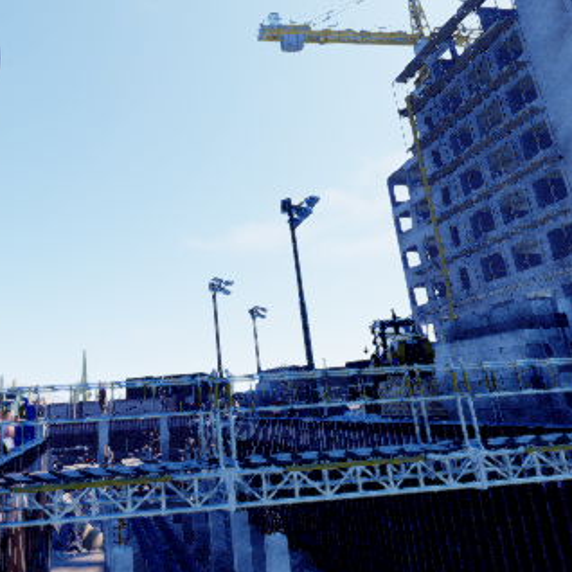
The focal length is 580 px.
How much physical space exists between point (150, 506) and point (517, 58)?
1814 inches

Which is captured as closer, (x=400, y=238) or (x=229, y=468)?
(x=229, y=468)

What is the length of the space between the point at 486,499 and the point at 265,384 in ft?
99.9

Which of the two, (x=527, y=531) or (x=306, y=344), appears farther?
(x=306, y=344)

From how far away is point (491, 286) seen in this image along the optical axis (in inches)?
2020

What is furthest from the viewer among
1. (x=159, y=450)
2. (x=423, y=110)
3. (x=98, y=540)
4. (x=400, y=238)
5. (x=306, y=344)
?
(x=400, y=238)

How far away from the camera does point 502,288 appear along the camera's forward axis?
5025 centimetres

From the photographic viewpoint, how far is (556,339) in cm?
1678

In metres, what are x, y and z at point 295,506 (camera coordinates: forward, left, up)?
(31.41, -0.05, -10.67)

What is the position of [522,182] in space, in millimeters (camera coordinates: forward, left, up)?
(49461, -18068, 8705)

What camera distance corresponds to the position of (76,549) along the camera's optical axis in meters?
35.4

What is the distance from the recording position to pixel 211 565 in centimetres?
3160

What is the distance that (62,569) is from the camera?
108ft

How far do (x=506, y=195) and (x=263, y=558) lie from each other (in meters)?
34.5

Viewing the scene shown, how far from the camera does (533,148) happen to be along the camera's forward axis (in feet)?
164

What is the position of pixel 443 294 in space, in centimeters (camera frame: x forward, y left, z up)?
(6793, -1616, -17)

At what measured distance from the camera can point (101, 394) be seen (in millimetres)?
47477

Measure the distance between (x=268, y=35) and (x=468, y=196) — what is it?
117ft

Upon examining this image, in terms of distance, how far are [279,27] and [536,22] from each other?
3641cm

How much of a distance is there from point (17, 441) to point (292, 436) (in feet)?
52.0

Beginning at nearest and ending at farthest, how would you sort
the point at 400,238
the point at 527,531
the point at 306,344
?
the point at 527,531
the point at 306,344
the point at 400,238

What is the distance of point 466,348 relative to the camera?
1853cm

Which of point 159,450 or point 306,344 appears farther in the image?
point 159,450
